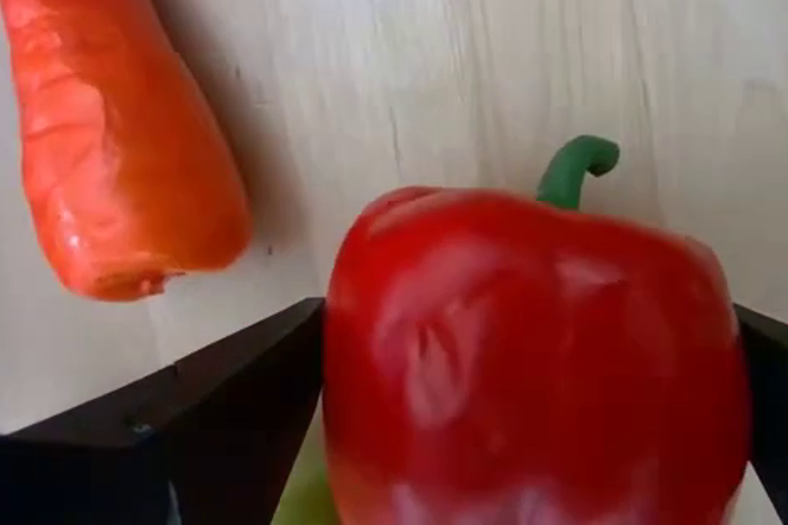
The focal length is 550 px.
Measured against the claw, the carrot seen at column 107, row 112 lies left.
The straight-line distance between the gripper tips and the red bell pepper seen at column 535, row 360 is 38 mm.
Depth-wise, along the approach, the carrot seen at column 107, row 112 lies in front of the fingers by 14 mm.
